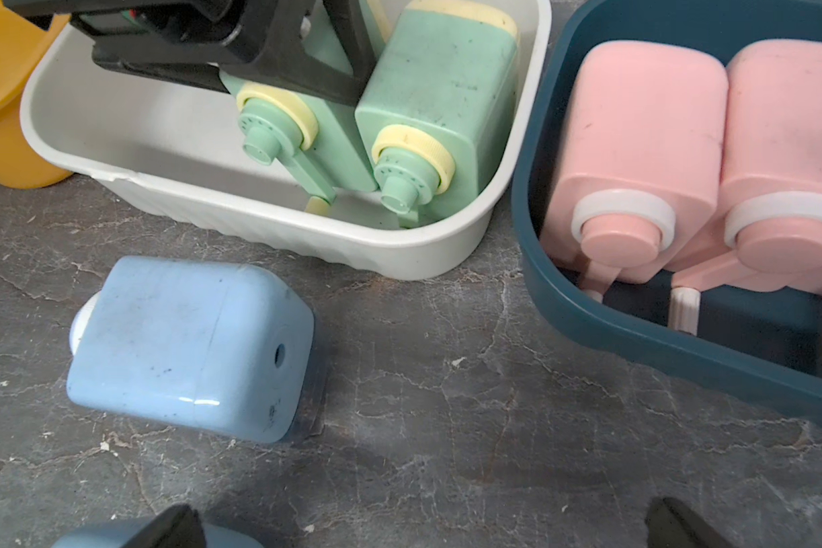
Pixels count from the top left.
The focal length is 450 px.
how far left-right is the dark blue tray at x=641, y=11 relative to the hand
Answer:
Right 4.1 in.
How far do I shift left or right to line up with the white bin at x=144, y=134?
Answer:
Left 7.1 in.
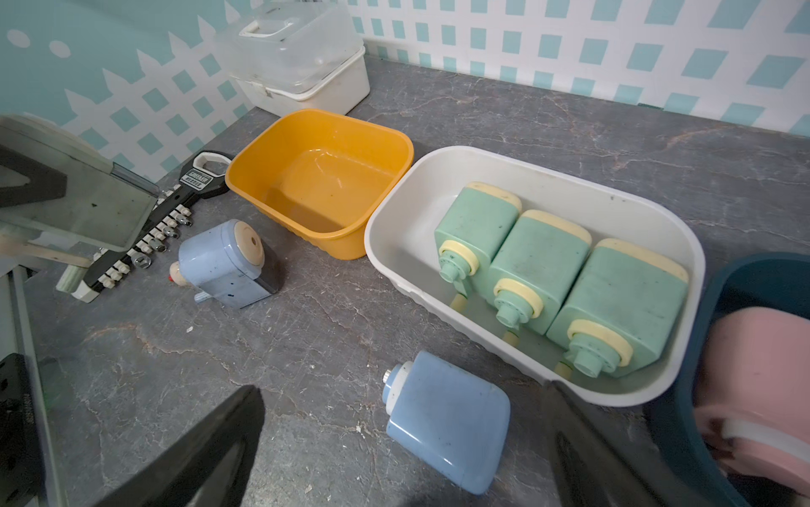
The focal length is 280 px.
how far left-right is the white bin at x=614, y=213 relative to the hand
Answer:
Right 7.4 in.
